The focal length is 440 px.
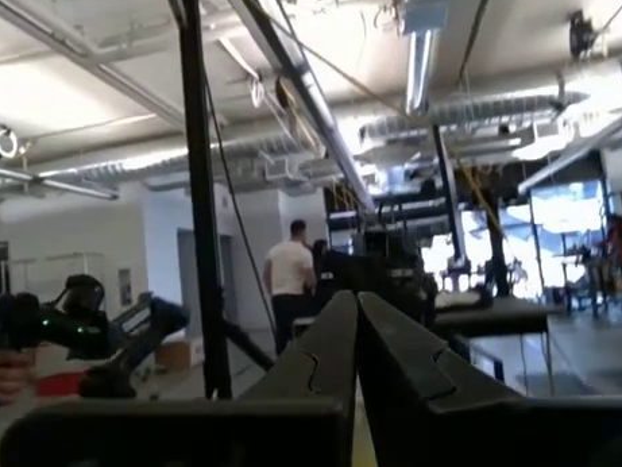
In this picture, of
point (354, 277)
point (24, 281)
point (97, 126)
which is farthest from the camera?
point (24, 281)

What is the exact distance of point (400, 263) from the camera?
62.2 centimetres

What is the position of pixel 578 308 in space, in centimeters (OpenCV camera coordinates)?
(310.5, 87.1, 501.3)

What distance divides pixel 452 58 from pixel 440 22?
1.181 meters

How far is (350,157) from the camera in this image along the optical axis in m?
4.999

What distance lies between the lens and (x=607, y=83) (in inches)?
155.52

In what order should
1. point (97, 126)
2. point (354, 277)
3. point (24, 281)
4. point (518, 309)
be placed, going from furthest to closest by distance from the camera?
point (24, 281)
point (97, 126)
point (518, 309)
point (354, 277)

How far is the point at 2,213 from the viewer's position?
5559 millimetres

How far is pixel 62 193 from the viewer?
5625 millimetres

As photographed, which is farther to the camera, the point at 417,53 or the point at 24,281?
the point at 24,281

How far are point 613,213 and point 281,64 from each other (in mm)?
4358

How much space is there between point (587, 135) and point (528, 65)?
1.399 m

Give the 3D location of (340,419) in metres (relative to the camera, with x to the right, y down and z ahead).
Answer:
(0.002, 0.015, 0.036)

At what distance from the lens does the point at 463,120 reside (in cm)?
464.2

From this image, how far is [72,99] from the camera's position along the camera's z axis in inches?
159.03

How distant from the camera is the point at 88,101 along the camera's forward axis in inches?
162.39

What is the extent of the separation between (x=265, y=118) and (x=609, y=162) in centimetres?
400.2

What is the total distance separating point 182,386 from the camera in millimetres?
4655

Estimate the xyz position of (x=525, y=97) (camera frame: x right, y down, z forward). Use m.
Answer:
(2.196, -1.386, 4.425)

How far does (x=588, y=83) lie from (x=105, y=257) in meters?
5.641

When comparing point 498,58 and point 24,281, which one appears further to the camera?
point 24,281

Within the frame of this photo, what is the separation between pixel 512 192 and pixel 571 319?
5.535 feet

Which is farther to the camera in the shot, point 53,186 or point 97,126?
point 53,186
